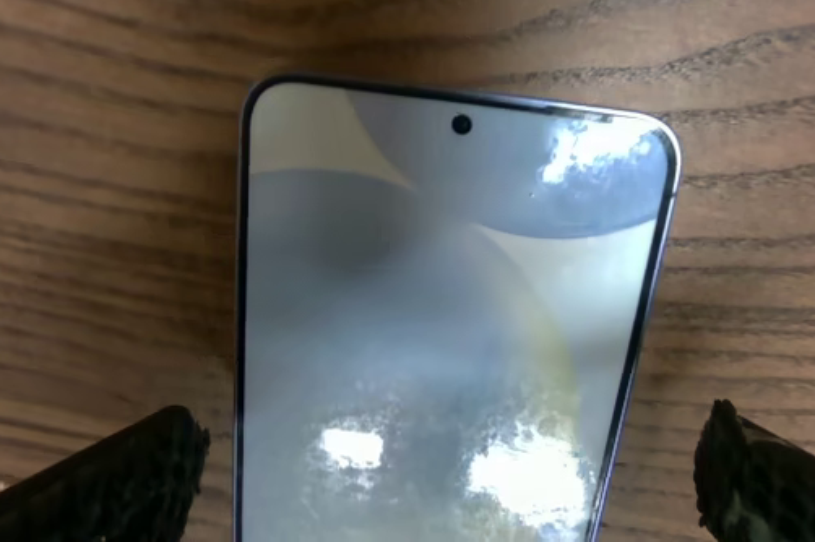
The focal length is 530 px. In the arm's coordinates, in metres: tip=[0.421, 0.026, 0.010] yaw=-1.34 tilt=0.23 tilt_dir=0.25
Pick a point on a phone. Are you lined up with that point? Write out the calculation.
Phone: pixel (448, 297)
Spot straight below the gripper: (453, 388)
Error right in the picture ≈ -0.001 m
Error up in the picture ≈ 0.021 m
Picture right, in the arm's axes = (cos(yaw), sin(yaw)) = (cos(-1.34), sin(-1.34)) = (0.229, -0.973)
Picture up, in the arm's axes = (-sin(yaw), cos(yaw)) = (0.973, 0.229)
Move = error right · picture right + error up · picture up = -0.001 · (0.229, -0.973) + 0.021 · (0.973, 0.229) = (0.020, 0.006) m
New position = tip + move = (0.421, 0.026) + (0.020, 0.006) = (0.441, 0.032) m
Distance to move = √(0.020² + 0.006²) = 0.021 m
Lined up (within 0.02 m)? 0.021 ≥ 0.02, so no
